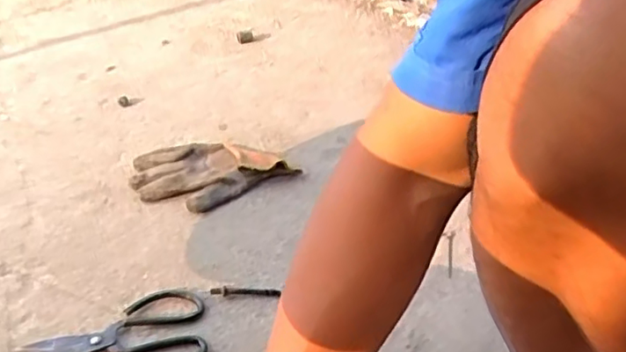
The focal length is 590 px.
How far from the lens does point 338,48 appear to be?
50.76 inches

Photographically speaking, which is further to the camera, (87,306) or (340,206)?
(87,306)

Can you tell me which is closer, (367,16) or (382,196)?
(382,196)

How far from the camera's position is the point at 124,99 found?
3.518 ft

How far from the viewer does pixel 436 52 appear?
0.28 m

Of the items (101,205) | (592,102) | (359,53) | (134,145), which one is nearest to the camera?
(592,102)

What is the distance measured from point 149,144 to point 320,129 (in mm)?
289

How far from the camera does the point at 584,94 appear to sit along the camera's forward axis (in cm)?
19.8

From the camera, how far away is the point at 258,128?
3.377 feet

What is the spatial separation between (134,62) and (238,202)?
1.563 ft

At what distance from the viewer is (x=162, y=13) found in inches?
51.08

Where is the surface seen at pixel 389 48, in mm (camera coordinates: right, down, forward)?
(164, -274, 1277)

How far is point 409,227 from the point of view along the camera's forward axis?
1.317 ft

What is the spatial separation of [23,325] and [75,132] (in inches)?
16.11

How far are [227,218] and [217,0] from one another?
0.74 meters

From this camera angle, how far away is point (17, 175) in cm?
91.2

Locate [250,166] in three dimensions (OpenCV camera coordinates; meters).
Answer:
(-0.095, -0.014, 0.900)

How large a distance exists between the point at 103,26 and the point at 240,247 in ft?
2.36

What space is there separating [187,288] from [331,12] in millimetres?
872

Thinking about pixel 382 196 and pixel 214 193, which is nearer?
pixel 382 196

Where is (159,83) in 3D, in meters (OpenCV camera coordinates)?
(-0.295, -0.178, 1.140)

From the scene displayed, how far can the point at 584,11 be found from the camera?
19.6cm

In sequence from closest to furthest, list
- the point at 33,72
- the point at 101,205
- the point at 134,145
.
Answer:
the point at 101,205 → the point at 134,145 → the point at 33,72
